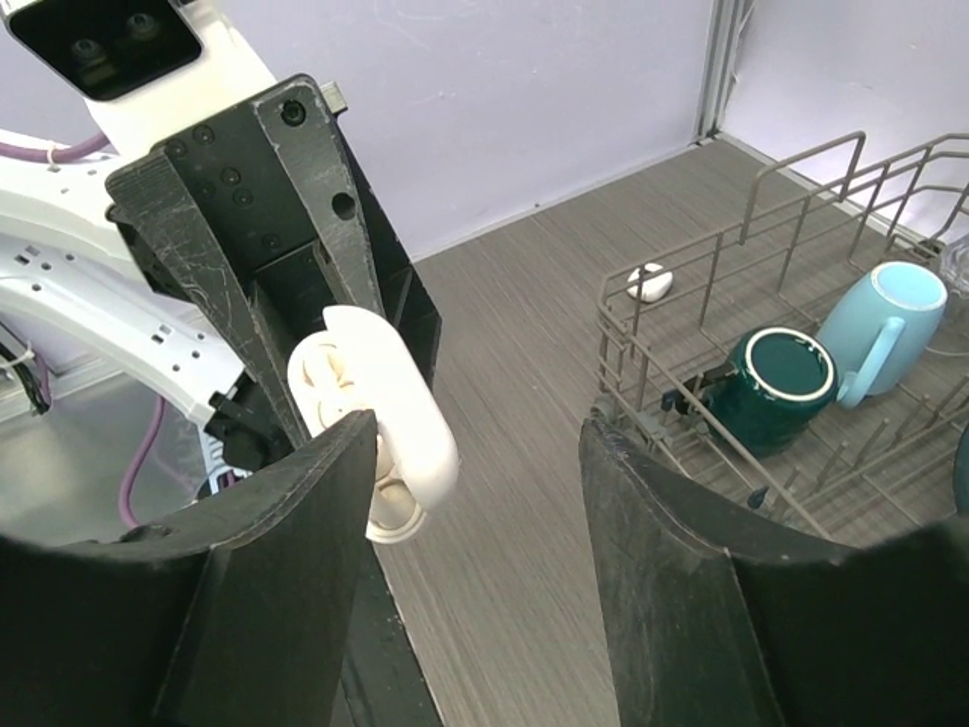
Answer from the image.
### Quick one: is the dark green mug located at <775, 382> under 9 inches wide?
yes

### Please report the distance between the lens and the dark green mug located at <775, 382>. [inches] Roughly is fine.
I'd estimate 18 inches.

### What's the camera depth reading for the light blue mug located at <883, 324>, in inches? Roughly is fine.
Roughly 19 inches.

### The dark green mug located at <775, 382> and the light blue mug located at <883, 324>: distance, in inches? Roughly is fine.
Around 5 inches, point to point.

